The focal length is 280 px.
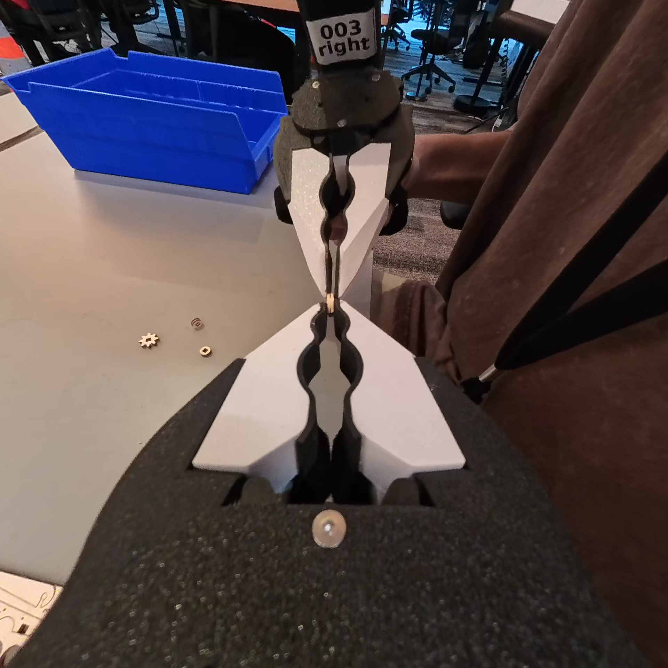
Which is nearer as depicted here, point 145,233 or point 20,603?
point 20,603

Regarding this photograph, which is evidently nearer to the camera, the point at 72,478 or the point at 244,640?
the point at 244,640

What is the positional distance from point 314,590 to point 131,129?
0.50 metres

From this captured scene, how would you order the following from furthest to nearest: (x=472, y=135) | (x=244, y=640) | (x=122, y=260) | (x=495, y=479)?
(x=122, y=260)
(x=472, y=135)
(x=495, y=479)
(x=244, y=640)

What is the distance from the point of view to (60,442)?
0.20 meters

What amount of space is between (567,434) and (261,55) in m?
2.36

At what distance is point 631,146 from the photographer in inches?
5.34

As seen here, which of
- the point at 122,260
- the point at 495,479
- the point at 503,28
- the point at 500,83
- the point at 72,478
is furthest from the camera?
the point at 500,83

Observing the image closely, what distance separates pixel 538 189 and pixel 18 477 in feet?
1.26

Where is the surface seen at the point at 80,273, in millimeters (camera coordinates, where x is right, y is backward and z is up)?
(-265, -293, 63)

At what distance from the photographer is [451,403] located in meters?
0.08

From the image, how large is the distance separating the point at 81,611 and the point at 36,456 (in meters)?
0.22

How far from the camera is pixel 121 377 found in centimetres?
22.9

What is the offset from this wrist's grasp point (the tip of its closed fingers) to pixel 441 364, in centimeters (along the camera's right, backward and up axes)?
(11.0, -13.4, -4.5)

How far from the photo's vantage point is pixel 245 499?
5.8 centimetres

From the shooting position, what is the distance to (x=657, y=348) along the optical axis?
109 mm

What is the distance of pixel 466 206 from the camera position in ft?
1.11

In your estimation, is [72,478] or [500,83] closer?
[72,478]

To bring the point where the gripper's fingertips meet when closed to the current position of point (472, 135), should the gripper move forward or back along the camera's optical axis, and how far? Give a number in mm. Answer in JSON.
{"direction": "forward", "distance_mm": 118}

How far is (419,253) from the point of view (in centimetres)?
142.3

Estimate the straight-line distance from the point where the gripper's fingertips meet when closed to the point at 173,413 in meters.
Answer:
0.16

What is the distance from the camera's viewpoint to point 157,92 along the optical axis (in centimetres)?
48.3

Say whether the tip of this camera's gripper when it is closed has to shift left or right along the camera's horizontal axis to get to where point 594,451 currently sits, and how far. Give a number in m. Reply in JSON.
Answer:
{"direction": "right", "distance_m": 0.113}

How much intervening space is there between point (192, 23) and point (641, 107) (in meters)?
2.29

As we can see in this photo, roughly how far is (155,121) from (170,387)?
0.34 metres

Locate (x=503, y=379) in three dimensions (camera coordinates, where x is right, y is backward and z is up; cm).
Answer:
(10.9, -18.1, -3.0)

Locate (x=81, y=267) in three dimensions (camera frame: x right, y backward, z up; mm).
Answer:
(-268, -298, 71)
